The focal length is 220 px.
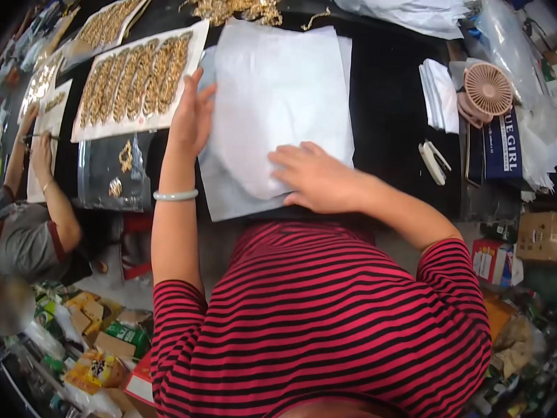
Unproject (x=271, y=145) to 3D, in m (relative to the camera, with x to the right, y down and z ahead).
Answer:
(-0.013, -0.111, 0.361)

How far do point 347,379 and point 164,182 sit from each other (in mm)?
333

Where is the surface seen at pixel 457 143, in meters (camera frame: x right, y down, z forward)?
(0.448, -0.167, 0.381)

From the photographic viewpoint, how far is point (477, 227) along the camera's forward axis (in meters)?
1.181

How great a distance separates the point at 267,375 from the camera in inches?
5.79

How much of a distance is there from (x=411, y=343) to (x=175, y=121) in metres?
0.379

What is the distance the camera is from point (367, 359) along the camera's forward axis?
0.138 meters

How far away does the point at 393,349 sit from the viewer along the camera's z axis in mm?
138

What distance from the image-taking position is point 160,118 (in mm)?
354

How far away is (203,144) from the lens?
1.045 feet

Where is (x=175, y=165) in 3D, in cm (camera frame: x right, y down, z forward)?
(-15.2, -6.3, 28.4)

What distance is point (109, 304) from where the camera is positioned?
1093 millimetres

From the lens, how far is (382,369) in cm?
12.7

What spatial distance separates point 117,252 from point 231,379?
811 mm

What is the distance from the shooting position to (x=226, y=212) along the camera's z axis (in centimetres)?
37.7

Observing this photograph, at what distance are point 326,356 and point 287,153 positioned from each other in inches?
11.05
